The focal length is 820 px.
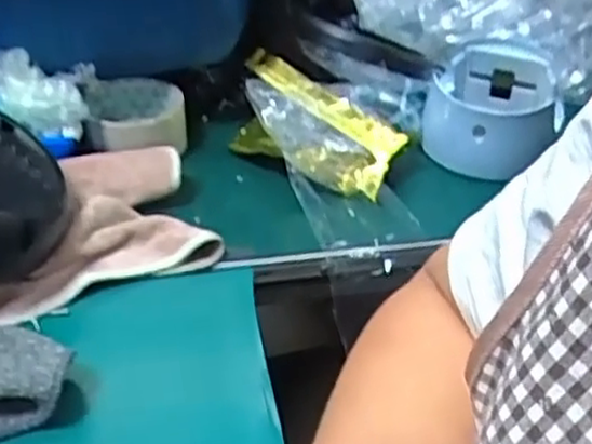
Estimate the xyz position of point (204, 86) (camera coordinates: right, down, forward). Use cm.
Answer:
(-7.9, -11.7, 71.8)

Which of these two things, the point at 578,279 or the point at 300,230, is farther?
the point at 300,230

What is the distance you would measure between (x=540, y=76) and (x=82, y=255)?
39.5 centimetres

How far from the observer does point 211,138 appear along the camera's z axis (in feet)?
2.197

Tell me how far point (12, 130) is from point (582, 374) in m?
0.390

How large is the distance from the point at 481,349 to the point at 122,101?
432mm

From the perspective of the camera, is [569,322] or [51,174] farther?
[51,174]

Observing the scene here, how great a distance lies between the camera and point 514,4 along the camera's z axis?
719mm

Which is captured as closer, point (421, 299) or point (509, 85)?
point (421, 299)

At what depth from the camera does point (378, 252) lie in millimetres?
582

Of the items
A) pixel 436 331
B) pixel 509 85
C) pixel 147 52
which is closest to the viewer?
pixel 436 331

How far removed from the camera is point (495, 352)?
0.979ft

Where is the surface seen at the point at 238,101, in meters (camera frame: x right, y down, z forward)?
(-0.050, -0.106, 0.722)

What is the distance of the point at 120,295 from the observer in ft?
1.776

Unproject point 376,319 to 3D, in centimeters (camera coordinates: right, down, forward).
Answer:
(4.1, 5.0, 41.6)

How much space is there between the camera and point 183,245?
0.550 meters

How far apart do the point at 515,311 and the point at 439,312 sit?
0.120 meters

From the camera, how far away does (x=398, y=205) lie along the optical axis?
1.978ft

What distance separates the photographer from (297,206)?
61.6 centimetres

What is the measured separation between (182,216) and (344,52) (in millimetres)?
186

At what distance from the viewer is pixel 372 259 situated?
0.583 metres

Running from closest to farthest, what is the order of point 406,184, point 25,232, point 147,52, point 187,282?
point 25,232 → point 187,282 → point 406,184 → point 147,52

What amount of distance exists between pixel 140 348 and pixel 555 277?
362mm
